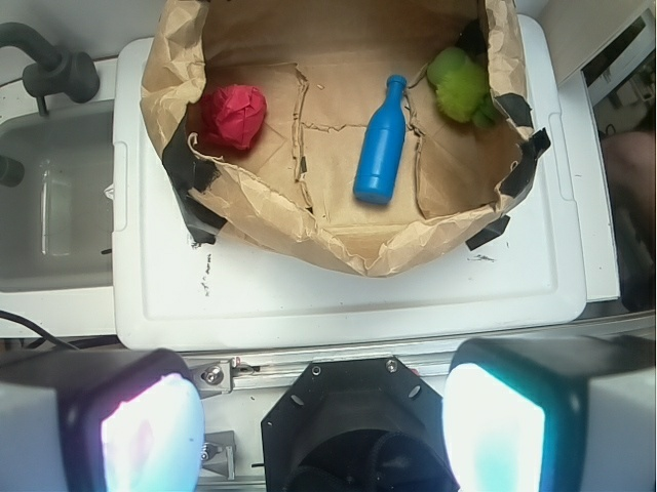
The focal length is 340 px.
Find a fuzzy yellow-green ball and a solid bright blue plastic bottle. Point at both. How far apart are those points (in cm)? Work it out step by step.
Fuzzy yellow-green ball: pixel (460, 85), depth ≈ 26.2 cm
Solid bright blue plastic bottle: pixel (382, 153), depth ≈ 27.1 cm
Gap in the image plane ≈ 8.1 cm
Depth gap = 27.1 − 26.2 = 0.9 cm
Straight-line distance = √(gap in the image plane² + depth gap²) = √(8.1² + 0.9²) = 8.1 cm
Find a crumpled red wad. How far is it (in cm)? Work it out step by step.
Location: (231, 116)
Opposite edges: (200, 116), (263, 118)
Apparent span = √((263 − 200)² + (118 − 116)²) = 63 px
Physical span ≈ 5.1 cm
Depth = focal length × physical span ÷ apparent span = 340 × 5.1 ÷ 63 = 27.5 cm
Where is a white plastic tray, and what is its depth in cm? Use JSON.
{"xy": [339, 308], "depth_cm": 28.8}
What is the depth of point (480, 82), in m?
0.256
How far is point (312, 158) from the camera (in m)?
0.296
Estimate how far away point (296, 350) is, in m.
0.287
